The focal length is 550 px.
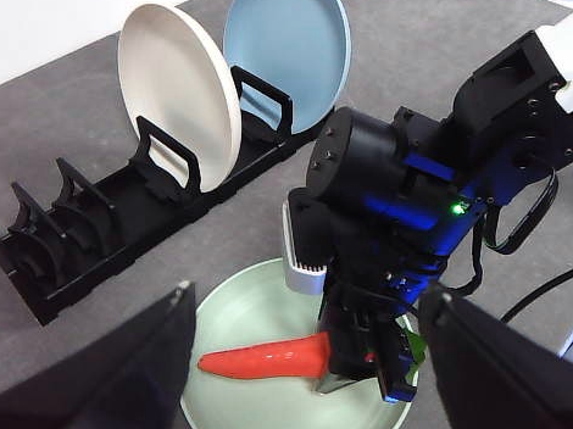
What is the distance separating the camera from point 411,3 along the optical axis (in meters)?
0.906

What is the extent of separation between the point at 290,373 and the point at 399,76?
0.474 meters

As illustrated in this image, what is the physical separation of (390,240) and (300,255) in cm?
5.7

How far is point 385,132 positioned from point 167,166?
0.381m

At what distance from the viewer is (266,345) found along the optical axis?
47.3 centimetres

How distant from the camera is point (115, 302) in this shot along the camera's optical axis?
54.9cm

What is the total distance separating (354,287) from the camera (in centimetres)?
35.8

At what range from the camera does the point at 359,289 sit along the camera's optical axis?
35.9 centimetres

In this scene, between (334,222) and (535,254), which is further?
(535,254)

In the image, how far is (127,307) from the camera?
54.5 centimetres

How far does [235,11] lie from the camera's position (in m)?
0.686

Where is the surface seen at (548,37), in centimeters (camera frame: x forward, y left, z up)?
(28.7, -14.0, 9.5)

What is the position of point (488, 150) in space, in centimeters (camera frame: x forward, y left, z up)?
(30.3, -11.2, 3.6)

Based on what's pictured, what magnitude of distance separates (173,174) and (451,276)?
323 mm

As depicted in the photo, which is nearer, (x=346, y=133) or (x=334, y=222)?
(x=346, y=133)

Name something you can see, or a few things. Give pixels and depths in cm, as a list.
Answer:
- cream plate (174, 90): 61.2 cm
- blue plate (289, 27): 66.5 cm
- rack (71, 249): 56.9 cm

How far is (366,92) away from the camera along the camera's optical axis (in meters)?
0.751

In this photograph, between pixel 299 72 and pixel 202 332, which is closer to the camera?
pixel 202 332
